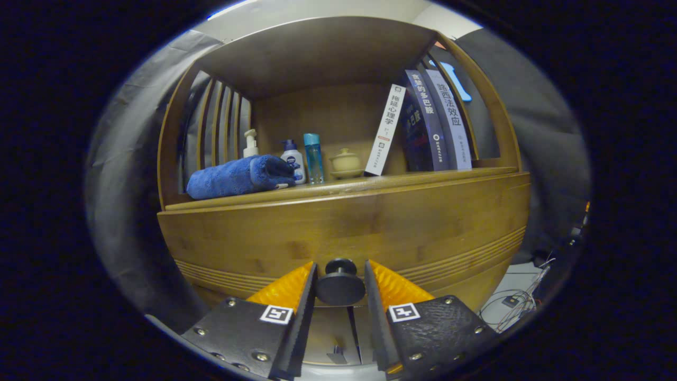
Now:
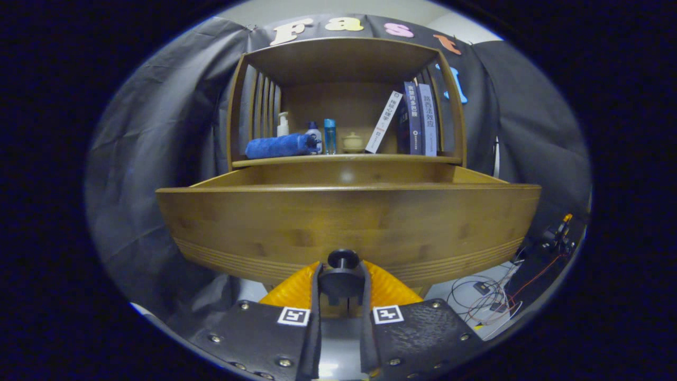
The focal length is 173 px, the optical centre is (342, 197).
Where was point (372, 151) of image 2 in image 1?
[375, 172]
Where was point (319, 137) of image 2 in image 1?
[299, 160]
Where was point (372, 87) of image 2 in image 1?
[365, 89]
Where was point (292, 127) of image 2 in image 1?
[265, 149]
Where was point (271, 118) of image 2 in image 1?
[235, 140]
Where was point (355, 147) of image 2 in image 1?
[350, 170]
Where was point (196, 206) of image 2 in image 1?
moved
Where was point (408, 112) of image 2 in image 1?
[420, 109]
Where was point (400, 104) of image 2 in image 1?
[406, 101]
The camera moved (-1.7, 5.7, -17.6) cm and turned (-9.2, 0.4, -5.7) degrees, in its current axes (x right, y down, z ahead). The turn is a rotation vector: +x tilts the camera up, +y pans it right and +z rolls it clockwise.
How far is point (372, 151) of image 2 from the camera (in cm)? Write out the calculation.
Match in image 1: (375, 172)
Lens distortion: too large to triangulate
Depth by eye ≈ 49.5 cm
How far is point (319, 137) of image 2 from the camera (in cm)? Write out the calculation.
Match in image 1: (299, 160)
Lens distortion: too large to triangulate
Depth by eye ≈ 58.3 cm
